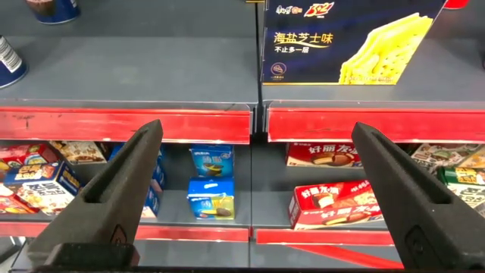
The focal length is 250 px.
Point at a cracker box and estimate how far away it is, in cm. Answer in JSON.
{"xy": [341, 42], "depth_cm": 23.0}
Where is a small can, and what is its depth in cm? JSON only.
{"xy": [54, 11], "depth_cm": 35.9}
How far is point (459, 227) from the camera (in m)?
0.071
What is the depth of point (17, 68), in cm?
28.3
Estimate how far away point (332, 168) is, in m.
0.626
